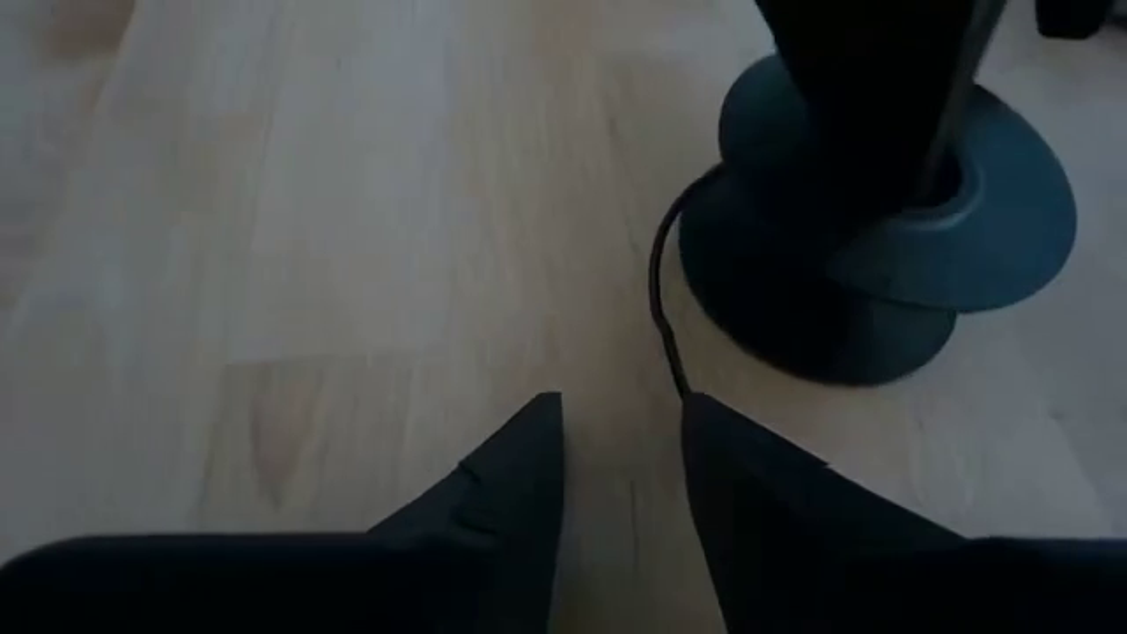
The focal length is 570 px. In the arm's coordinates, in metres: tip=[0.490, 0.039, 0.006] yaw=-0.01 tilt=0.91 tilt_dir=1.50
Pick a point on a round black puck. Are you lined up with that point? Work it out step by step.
Round black puck: pixel (830, 265)
Spot straight below the gripper: (620, 425)
Gap right in the picture ≈ 0.031 m
Gap up in the picture ≈ 0.016 m
Picture right, in the arm's axes = (cos(yaw), sin(yaw)) = (cos(-0.01), sin(-0.01)) = (1.000, -0.010)
Picture up, in the arm's axes = (-sin(yaw), cos(yaw)) = (0.010, 1.000)
Move = gap right · picture right + gap up · picture up = 0.031 · (1.000, -0.010) + 0.016 · (0.010, 1.000) = (0.031, 0.016) m
Target = tip + move = (0.490, 0.039) + (0.031, 0.016) = (0.521, 0.055) m
Length of the move = √(0.031² + 0.016²) = 0.035 m
Lined up (within 0.02 m)? 0.035 ≥ 0.02, so no
